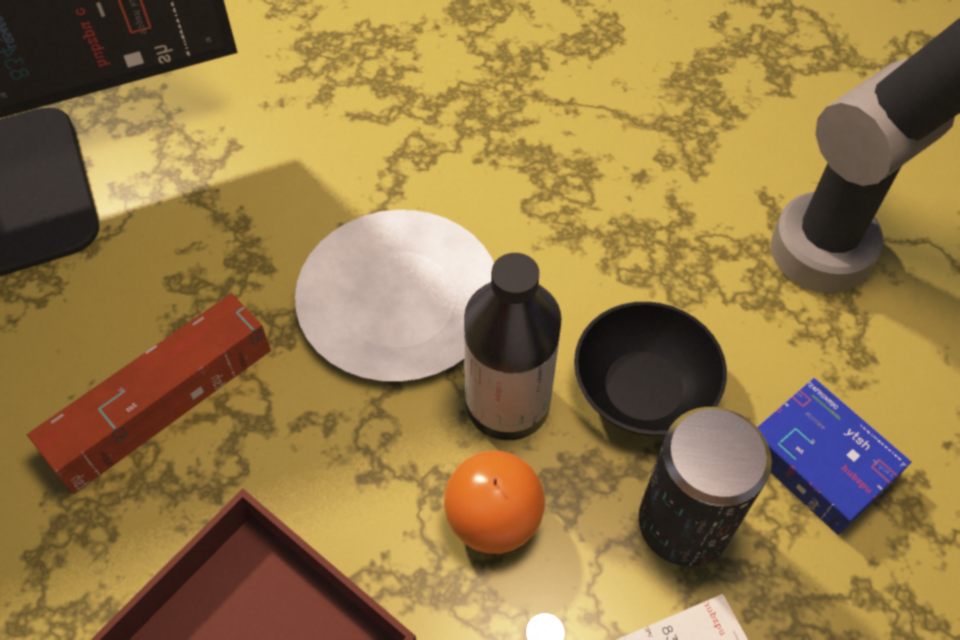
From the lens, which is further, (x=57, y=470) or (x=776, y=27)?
(x=776, y=27)

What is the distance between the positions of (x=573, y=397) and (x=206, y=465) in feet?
0.914

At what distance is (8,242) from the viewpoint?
84.0cm

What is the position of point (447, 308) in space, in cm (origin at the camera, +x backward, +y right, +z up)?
(-81.4, -2.6, 0.9)

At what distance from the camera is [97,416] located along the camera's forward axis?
722 mm

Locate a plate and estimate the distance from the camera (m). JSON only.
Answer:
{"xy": [391, 294], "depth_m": 0.821}

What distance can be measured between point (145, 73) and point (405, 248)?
0.254 meters

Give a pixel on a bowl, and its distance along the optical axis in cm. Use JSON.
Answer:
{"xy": [648, 366], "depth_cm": 78.7}

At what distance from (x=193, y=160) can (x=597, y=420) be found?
0.427m

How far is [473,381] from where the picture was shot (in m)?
0.706

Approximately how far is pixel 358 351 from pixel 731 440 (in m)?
0.301

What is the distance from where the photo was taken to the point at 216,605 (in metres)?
0.689

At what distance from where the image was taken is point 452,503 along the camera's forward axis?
26.73 inches

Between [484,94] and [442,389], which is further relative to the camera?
[484,94]

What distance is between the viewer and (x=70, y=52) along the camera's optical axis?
2.566 ft

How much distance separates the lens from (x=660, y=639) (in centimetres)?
65.9

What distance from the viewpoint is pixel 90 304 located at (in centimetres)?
82.0

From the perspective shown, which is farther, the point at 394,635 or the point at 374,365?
the point at 374,365

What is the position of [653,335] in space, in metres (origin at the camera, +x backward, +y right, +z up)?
(-0.792, 0.135, -0.012)
